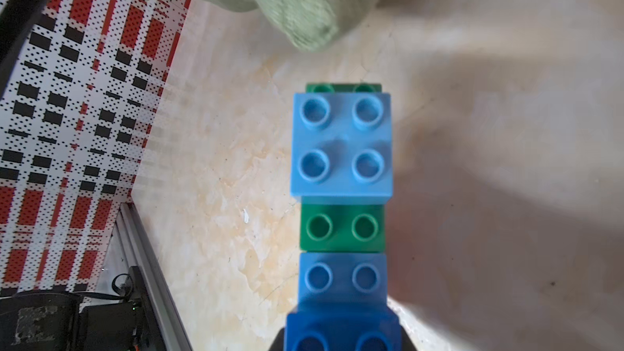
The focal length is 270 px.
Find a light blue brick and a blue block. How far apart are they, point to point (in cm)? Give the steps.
Light blue brick: at (345, 277), depth: about 9.3 cm
Blue block: at (342, 172), depth: about 8.8 cm
Difference in the image plane: about 3.4 cm
Depth difference = 9.3 - 8.8 = 0.5 cm
Total distance = sqrt(difference in the image plane^2 + depth difference^2) = sqrt(3.4^2 + 0.5^2) = 3.4 cm
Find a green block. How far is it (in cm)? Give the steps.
Position in the image: (337, 228)
Opposite edges: (300, 228), (384, 228)
Span in pixels = 384 - 300 = 84 px
Physical span: about 3.1 cm
Distance from the camera = focal length * physical span / span in pixels = 270 * 3.1 / 84 = 10.0 cm
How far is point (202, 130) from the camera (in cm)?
37.5
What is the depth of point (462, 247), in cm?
13.7
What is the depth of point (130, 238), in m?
0.513
